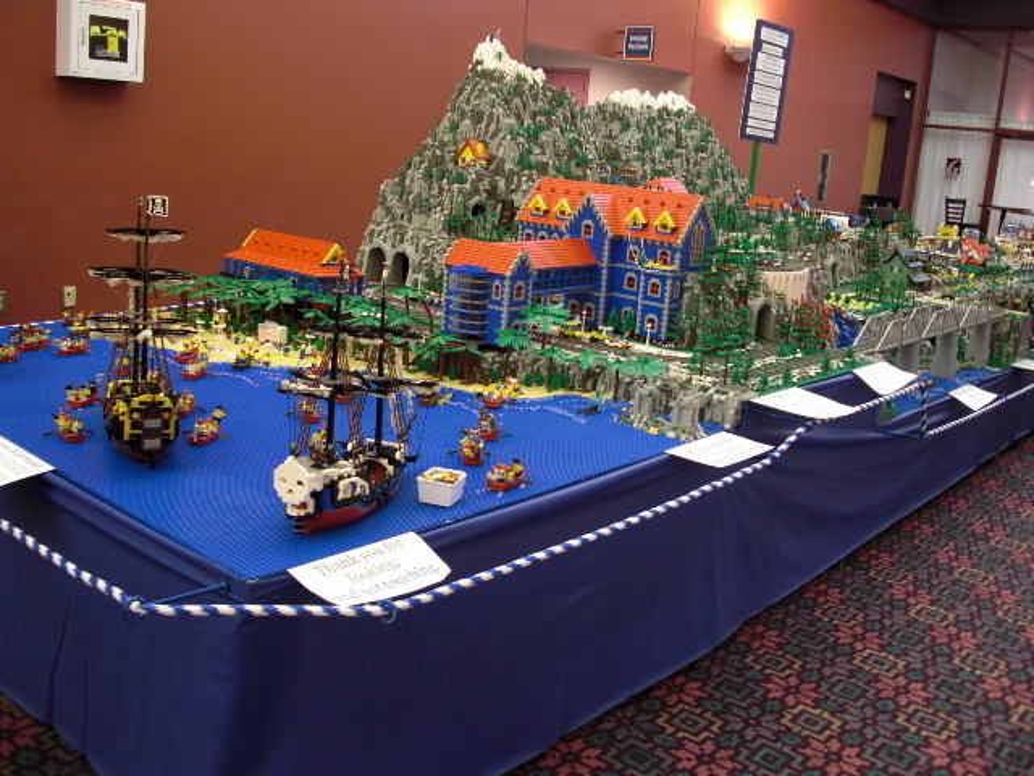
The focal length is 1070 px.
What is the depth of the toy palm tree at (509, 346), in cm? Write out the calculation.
Edges: (506, 328), (506, 375)
Physical size ≈ 14.2 cm
Apparent size = 375 - 328 = 47 px
Depth = focal length * physical size / apparent size = 1070 * 14.2 / 47 = 323.3 cm
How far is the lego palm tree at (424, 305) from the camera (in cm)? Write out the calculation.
Edges: (391, 292), (436, 327)
Physical size ≈ 17.4 cm
Apparent size = sqrt((436 - 391)^2 + (327 - 292)^2) = 57 px
Depth = focal length * physical size / apparent size = 1070 * 17.4 / 57 = 326.6 cm
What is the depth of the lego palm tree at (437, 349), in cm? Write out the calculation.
Edges: (419, 369), (456, 337)
Physical size ≈ 13.7 cm
Apparent size = sqrt((456 - 419)^2 + (369 - 337)^2) = 49 px
Depth = focal length * physical size / apparent size = 1070 * 13.7 / 49 = 299.2 cm
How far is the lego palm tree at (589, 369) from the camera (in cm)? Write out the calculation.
Edges: (590, 349), (590, 391)
Physical size ≈ 12.1 cm
Apparent size = 391 - 349 = 42 px
Depth = focal length * physical size / apparent size = 1070 * 12.1 / 42 = 308.3 cm
